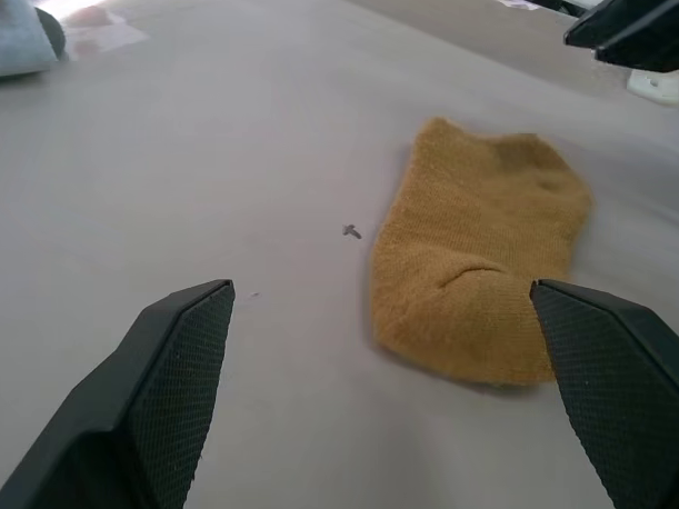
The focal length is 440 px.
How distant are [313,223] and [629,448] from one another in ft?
0.419

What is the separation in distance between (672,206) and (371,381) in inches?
8.36

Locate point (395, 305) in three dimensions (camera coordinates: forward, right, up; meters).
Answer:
(0.142, 0.018, -0.016)

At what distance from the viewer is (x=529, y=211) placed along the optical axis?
0.199m

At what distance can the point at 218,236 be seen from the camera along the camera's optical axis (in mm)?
158

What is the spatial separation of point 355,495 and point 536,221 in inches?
5.70

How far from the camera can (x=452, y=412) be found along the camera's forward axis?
0.402ft

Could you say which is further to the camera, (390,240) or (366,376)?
(390,240)

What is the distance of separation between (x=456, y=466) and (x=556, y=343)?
0.044 meters

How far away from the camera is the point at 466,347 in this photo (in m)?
0.129

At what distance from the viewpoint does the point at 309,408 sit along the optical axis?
0.117 metres

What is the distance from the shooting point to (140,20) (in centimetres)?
28.2

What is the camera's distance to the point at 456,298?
134 mm

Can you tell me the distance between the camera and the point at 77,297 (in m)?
0.128

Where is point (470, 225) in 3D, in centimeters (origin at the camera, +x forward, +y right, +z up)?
(18.3, 5.5, 1.2)

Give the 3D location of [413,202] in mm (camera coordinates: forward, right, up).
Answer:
(185, 31, 22)

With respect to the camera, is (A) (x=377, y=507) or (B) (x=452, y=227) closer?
(A) (x=377, y=507)

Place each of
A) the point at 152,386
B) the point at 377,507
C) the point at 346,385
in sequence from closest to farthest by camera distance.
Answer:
1. the point at 152,386
2. the point at 377,507
3. the point at 346,385

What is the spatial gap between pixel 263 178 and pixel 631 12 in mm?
180

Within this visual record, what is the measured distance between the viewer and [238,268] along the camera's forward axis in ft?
0.489

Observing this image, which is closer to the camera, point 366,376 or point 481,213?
point 366,376

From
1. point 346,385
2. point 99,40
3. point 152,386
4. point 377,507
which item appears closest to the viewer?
point 152,386

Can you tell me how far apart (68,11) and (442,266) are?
28.0 cm
